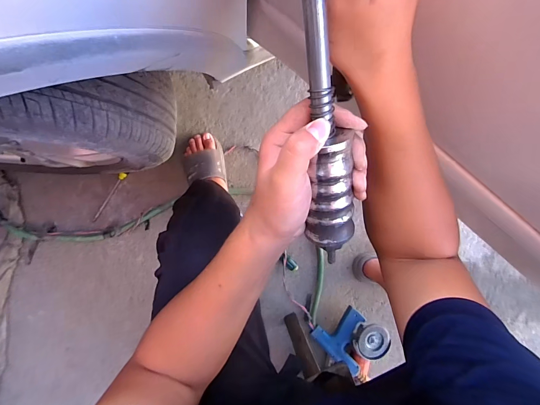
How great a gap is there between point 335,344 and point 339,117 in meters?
0.831

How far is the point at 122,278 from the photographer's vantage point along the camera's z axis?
87.4cm

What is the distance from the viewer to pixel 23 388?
0.859m

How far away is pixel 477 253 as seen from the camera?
40.76 inches

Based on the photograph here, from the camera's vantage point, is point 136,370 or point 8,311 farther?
point 8,311

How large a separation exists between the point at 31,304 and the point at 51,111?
721 mm

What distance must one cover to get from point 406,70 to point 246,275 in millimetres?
221

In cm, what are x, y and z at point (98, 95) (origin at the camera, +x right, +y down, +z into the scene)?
(-22.6, -14.1, 41.9)

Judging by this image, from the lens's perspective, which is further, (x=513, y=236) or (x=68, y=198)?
(x=68, y=198)

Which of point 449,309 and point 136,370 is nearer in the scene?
point 449,309

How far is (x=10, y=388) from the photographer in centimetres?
84.9

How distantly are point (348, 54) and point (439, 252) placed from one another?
230 millimetres

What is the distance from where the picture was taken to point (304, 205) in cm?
24.8

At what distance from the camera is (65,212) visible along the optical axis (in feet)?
2.796

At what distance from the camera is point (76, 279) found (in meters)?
0.863

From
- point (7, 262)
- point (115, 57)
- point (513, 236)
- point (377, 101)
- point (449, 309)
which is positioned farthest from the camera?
point (7, 262)

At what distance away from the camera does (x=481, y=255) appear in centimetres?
103.7

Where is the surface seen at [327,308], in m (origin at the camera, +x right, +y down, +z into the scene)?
(0.173, 0.319, 0.959)

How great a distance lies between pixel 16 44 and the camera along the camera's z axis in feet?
0.850

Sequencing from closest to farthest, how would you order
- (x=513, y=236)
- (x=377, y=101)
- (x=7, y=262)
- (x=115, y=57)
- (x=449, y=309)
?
(x=377, y=101), (x=449, y=309), (x=115, y=57), (x=513, y=236), (x=7, y=262)

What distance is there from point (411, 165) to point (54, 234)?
91.1 centimetres

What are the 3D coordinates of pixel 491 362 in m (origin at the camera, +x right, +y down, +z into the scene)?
(0.172, 0.124, 0.247)

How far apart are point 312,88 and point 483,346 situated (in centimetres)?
24.8
